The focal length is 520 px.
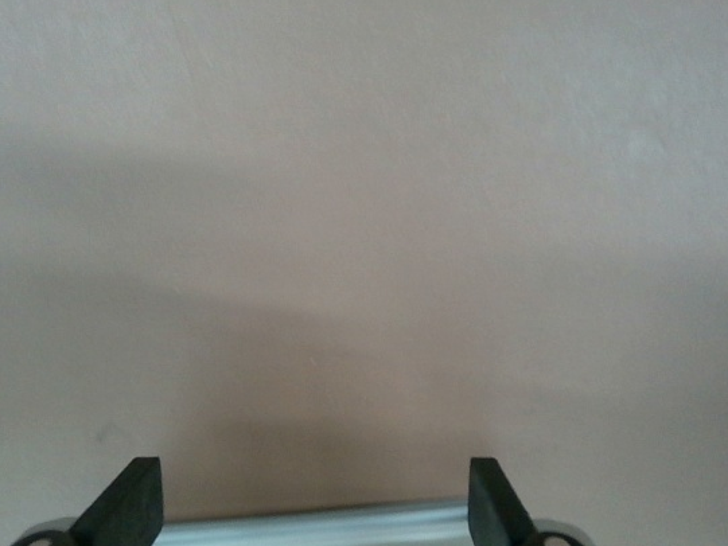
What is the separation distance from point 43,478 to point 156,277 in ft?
0.594

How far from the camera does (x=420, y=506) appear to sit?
354 millimetres

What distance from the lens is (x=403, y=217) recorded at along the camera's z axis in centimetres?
31.3

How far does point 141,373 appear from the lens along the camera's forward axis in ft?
1.118

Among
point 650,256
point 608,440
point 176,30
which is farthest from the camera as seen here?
point 608,440

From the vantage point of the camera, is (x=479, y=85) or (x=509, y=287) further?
(x=509, y=287)

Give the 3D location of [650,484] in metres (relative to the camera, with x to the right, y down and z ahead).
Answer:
(0.195, 0.145, 0.354)

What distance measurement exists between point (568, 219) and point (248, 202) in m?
0.190

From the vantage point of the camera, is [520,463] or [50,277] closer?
[50,277]

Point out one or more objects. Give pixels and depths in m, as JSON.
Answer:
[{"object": "silver handle", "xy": [316, 542], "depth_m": 0.342}]

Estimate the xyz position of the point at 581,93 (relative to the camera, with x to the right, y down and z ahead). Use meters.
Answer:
(0.121, -0.100, 0.295)

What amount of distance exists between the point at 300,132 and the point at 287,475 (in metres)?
0.230

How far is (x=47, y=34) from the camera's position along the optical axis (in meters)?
0.291

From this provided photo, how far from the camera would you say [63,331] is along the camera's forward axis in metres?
0.335

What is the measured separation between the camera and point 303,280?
1.062 feet

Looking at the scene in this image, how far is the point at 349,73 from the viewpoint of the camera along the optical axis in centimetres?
29.4

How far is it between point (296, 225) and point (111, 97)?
0.129 m

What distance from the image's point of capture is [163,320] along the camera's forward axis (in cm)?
33.2
